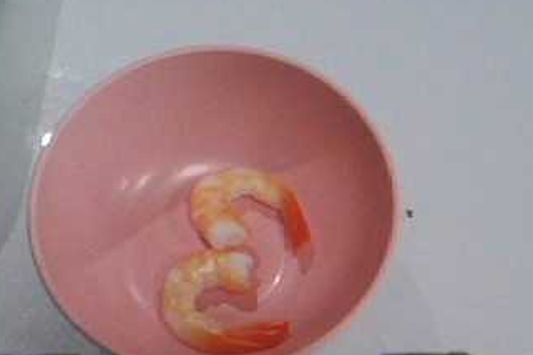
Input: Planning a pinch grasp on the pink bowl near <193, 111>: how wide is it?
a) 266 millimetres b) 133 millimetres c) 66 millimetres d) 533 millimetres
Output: b)
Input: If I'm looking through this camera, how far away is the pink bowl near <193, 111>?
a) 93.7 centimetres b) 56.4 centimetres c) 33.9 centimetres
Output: c)
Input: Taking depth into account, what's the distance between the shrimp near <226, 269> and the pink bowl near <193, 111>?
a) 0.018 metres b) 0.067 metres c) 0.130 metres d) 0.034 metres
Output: b)
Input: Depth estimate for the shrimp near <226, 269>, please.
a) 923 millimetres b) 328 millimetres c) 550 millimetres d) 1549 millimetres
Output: b)
